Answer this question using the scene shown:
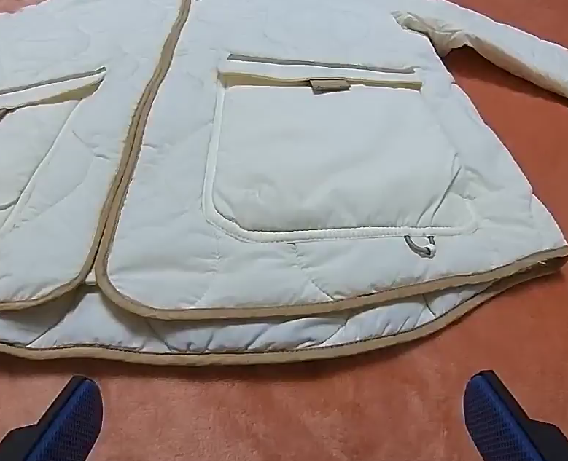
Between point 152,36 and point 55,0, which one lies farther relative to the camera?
point 55,0

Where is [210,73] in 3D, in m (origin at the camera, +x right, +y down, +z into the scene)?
(-0.059, -0.126, 0.343)

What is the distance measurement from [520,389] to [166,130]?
0.860 feet

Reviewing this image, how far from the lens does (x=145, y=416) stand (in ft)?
0.601

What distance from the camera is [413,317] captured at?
21.0 cm

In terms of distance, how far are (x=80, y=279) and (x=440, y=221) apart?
19.1 centimetres

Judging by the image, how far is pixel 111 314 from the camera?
0.196 meters

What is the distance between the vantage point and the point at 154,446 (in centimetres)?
17.5

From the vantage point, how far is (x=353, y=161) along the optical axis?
255 mm

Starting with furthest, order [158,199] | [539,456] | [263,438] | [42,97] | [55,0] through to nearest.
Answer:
[55,0] → [42,97] → [158,199] → [263,438] → [539,456]

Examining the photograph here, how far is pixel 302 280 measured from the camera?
20.8cm

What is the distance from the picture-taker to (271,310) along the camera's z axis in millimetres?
198

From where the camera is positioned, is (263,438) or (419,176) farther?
(419,176)

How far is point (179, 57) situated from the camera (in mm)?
368

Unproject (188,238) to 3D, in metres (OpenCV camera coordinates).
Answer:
(-0.047, 0.004, 0.219)

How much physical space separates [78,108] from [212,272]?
19.4cm

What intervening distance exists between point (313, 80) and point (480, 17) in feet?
0.888

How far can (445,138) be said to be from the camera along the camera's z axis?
28.3cm

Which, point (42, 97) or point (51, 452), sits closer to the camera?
point (51, 452)

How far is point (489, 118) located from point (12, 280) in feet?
1.189

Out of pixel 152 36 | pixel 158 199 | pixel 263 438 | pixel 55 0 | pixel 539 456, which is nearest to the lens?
pixel 539 456

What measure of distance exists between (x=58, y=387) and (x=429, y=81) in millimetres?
339

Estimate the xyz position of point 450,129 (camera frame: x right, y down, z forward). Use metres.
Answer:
(0.115, -0.071, 0.293)
